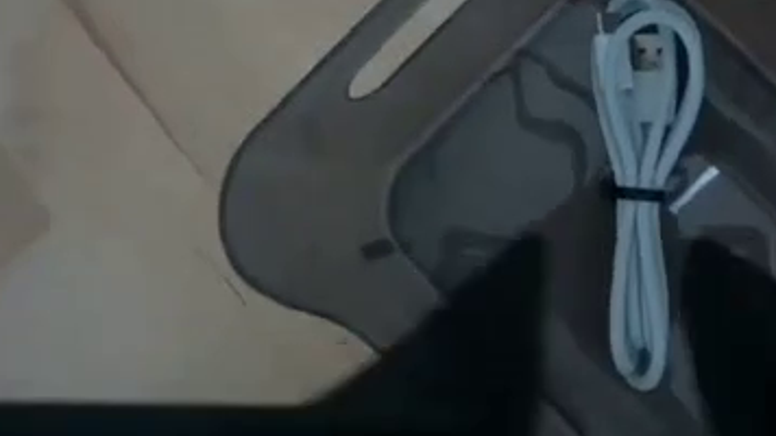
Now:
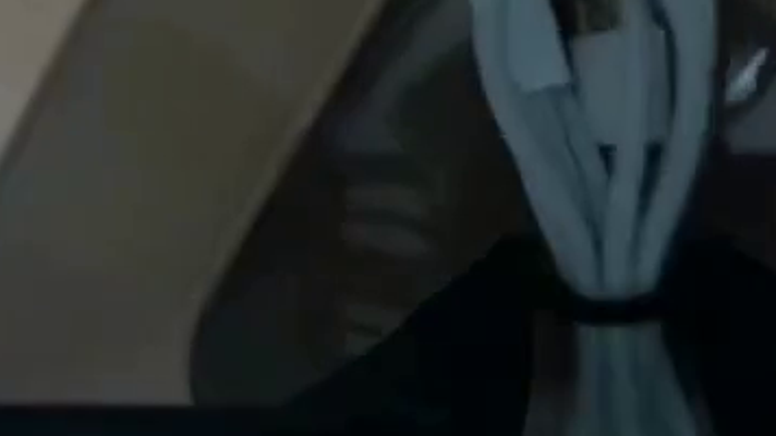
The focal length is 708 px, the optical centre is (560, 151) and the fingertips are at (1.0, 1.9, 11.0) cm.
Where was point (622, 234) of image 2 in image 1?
[650, 162]
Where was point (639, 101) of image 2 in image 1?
[665, 104]
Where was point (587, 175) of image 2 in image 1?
[635, 134]
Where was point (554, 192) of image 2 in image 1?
[624, 136]
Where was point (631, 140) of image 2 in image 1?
[659, 121]
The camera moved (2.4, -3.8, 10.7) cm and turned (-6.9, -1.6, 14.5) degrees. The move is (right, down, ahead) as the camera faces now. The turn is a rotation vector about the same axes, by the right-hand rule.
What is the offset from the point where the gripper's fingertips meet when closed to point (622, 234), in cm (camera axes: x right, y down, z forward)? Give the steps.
In image 1: (650, 162)
Lens distortion: small
Corrected for the turn = (650, 162) rotated by (6.9, 1.6, -14.5) degrees = (660, 52)
Parallax in y = 52 - 234 = -182 px
Pixels from centre = 52 - 151 = -99 px
Depth = (focal length * move down - pixels from centre * move ahead) / parallax = (708 * (-3.8) - (-99) * 10.7) / (-182) = (-2690.4 - (-1059.3)) / (-182) = -1631.1 / (-182) = 9.0 cm
Right of the camera = (x - centre x) * depth / focal length = (622 - 560) * 9.0 / 708 = 0.8 cm
Down from the camera = (y - centre y) * depth / focal length = (234 - 151) * 9.0 / 708 = 1.1 cm
From the fingertips = (right, down, depth) - fingertips = (0.8, 1.1, 9.0) - (1.0, 1.9, 11.0) = (-0.2, -0.8, -2.0) cm
Would closing now pinch that exact spot? maybe
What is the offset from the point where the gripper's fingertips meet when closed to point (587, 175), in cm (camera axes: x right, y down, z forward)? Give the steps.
In image 1: (635, 134)
Lens distortion: small
Corrected for the turn = (635, 134) rotated by (6.9, 1.6, -14.5) degrees = (638, 28)
Parallax in y = 28 - 175 = -147 px
Pixels from centre = 28 - 151 = -123 px
Depth = (focal length * move down - pixels from centre * move ahead) / parallax = (708 * (-3.8) - (-123) * 10.7) / (-147) = (-2690.4 - (-1316.1)) / (-147) = -1374.3 / (-147) = 9.3 cm
Right of the camera = (x - centre x) * depth / focal length = (587 - 560) * 9.3 / 708 = 0.4 cm
Down from the camera = (y - centre y) * depth / focal length = (175 - 151) * 9.3 / 708 = 0.3 cm
From the fingertips = (right, down, depth) - fingertips = (0.4, 0.3, 9.3) - (1.0, 1.9, 11.0) = (-0.6, -1.6, -1.7) cm
Would closing now pinch that exact spot? no
